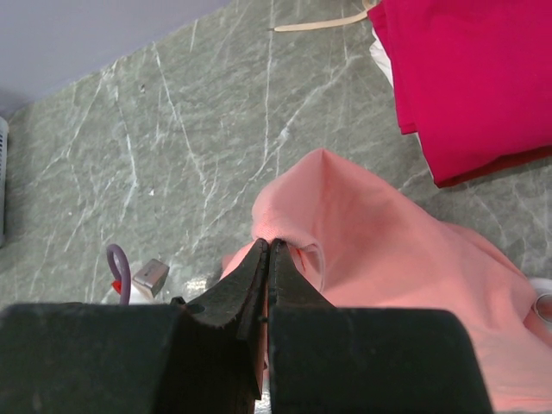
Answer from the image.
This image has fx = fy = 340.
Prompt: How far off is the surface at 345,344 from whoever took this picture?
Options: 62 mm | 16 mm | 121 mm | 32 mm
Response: 32 mm

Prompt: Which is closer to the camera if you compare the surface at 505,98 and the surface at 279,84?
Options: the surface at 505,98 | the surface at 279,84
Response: the surface at 505,98

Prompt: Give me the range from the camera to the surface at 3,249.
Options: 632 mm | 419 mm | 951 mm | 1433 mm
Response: 632 mm

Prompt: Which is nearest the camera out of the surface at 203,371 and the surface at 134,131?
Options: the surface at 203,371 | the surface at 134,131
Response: the surface at 203,371

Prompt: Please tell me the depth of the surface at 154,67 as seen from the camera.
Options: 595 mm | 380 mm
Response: 595 mm

